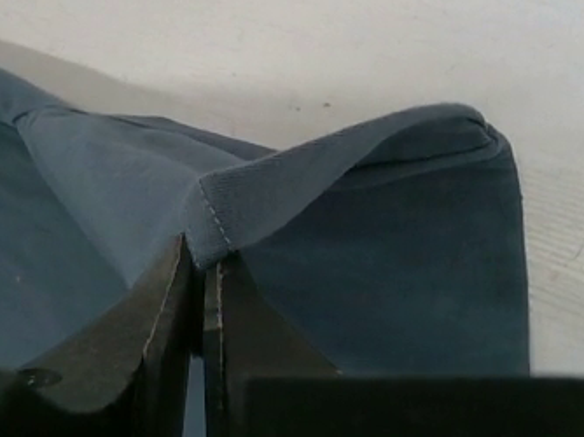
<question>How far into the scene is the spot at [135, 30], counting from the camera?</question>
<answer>39.1 centimeters</answer>
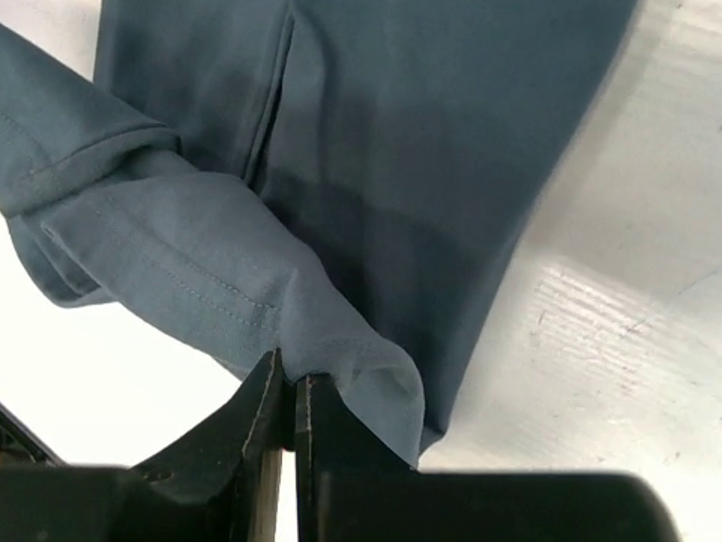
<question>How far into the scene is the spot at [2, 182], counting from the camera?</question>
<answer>19.0 centimeters</answer>
